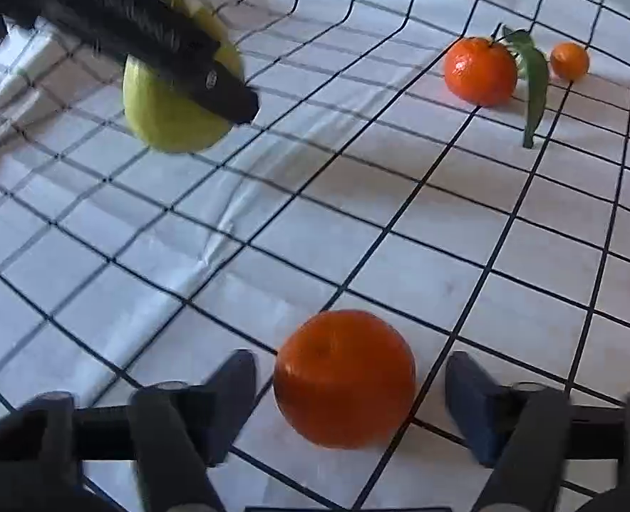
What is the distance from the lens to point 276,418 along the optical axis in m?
0.169

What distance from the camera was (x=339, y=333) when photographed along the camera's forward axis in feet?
0.411

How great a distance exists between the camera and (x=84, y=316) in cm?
19.9

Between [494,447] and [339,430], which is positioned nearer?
[494,447]

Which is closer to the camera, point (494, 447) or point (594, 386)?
point (494, 447)

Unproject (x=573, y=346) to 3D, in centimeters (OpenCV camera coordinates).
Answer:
(9.7, 3.5, 18.3)

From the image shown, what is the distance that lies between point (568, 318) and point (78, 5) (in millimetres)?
202

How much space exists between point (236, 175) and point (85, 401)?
0.134 meters

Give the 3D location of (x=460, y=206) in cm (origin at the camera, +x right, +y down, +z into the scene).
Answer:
(6.8, -2.3, 24.1)

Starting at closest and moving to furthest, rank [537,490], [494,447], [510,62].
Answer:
1. [537,490]
2. [494,447]
3. [510,62]

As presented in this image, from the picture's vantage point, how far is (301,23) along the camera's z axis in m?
0.401

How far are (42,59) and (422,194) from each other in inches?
11.47

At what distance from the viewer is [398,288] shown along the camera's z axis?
0.207 meters

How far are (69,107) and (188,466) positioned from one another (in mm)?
319

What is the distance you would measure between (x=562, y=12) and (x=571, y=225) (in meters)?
0.224

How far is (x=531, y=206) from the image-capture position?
0.240m

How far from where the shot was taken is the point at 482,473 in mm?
152

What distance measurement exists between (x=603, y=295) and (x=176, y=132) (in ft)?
0.627

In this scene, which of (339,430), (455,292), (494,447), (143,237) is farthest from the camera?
(143,237)

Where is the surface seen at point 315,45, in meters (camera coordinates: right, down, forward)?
(-0.001, -0.154, 0.370)

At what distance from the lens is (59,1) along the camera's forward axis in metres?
0.121

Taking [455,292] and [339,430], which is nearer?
[339,430]

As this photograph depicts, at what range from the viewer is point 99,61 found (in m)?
0.354
